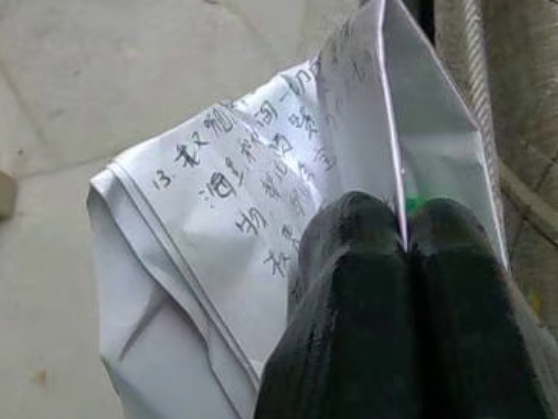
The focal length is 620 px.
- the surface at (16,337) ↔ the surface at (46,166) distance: 21 cm
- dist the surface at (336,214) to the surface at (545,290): 25 cm
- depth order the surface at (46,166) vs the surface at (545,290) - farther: The surface at (46,166)
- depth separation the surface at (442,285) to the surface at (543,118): 25 cm
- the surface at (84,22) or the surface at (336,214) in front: The surface at (336,214)
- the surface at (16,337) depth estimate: 75 cm
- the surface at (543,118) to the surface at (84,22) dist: 70 cm
